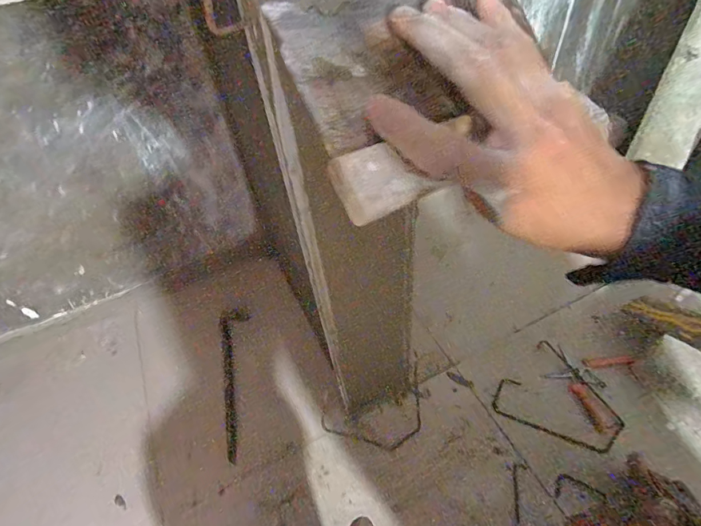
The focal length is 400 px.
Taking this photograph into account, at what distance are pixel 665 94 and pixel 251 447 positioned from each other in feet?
3.762

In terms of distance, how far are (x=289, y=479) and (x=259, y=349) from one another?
0.268 meters

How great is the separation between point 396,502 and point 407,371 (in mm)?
220

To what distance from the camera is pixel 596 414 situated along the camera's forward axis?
2.359 ft

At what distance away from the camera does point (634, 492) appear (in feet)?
1.998

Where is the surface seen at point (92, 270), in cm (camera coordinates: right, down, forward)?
(-56.6, 1.7, 87.2)

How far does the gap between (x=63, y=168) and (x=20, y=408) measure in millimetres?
531

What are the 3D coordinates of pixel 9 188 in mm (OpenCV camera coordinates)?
(-616, -135, 716)

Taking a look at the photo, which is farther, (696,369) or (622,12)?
(622,12)

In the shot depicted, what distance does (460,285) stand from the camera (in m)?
0.889

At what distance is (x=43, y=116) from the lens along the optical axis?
25.76 inches

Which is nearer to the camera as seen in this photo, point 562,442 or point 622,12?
point 562,442

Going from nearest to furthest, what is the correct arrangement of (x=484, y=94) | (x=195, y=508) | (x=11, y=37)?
1. (x=484, y=94)
2. (x=11, y=37)
3. (x=195, y=508)

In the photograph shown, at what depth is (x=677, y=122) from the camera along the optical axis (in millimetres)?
890

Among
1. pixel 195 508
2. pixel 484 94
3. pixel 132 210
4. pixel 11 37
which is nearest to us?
pixel 484 94

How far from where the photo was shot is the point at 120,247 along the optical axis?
2.849ft

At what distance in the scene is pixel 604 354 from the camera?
2.580ft

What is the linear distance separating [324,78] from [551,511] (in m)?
0.725

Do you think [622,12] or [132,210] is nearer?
[132,210]

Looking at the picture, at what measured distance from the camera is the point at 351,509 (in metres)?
0.660

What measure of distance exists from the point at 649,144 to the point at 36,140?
4.264ft

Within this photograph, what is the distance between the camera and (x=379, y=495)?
67.0 cm

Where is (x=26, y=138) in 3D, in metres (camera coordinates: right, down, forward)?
(-0.546, -0.209, 0.667)
